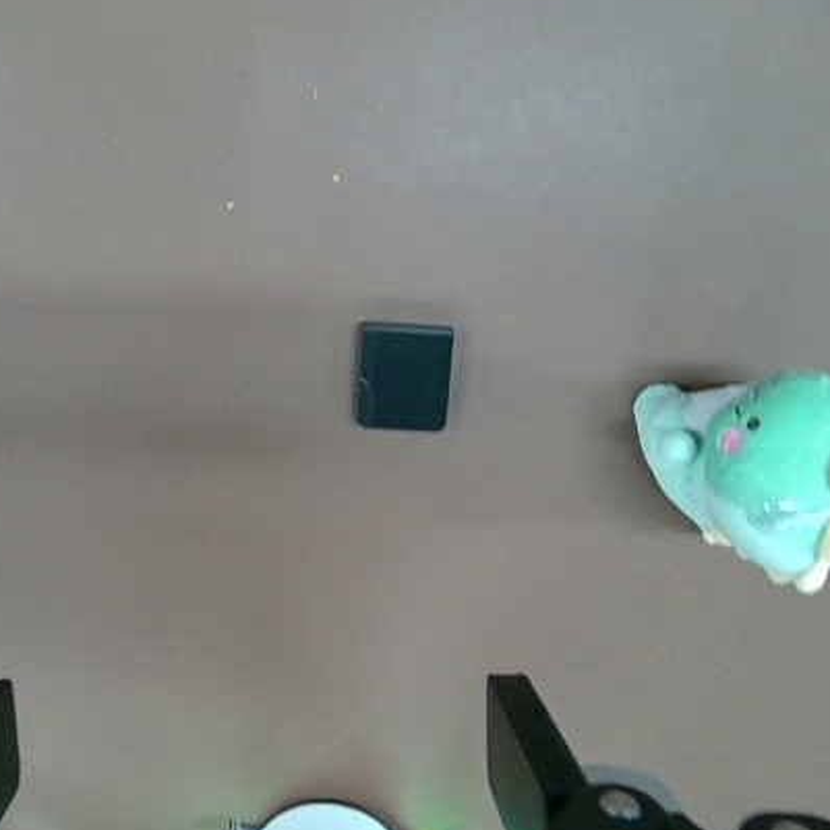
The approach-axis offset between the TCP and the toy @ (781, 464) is 12 inches.
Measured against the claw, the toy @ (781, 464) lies right.
